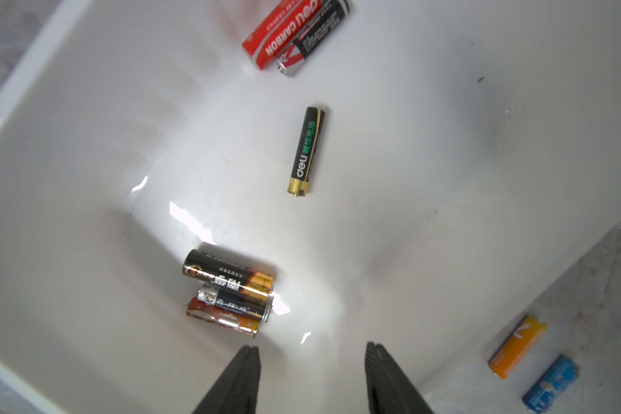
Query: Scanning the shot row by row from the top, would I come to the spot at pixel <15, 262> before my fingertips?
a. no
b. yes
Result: b. yes
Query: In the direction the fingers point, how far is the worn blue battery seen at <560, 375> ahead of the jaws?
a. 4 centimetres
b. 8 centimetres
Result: a. 4 centimetres
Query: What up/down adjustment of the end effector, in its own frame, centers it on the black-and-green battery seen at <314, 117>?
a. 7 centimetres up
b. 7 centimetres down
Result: a. 7 centimetres up
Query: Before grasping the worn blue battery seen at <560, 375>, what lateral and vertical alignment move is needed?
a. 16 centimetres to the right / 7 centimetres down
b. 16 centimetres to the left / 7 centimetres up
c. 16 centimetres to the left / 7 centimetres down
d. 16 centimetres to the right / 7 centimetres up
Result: a. 16 centimetres to the right / 7 centimetres down
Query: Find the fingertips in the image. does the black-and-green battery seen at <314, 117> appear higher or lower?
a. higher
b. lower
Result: a. higher
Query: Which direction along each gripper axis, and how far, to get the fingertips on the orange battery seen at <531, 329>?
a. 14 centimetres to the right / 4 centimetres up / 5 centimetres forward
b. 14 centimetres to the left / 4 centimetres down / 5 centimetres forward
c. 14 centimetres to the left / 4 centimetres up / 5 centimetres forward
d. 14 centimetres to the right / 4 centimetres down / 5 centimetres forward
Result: d. 14 centimetres to the right / 4 centimetres down / 5 centimetres forward
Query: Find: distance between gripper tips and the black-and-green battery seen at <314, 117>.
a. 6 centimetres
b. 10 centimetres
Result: b. 10 centimetres
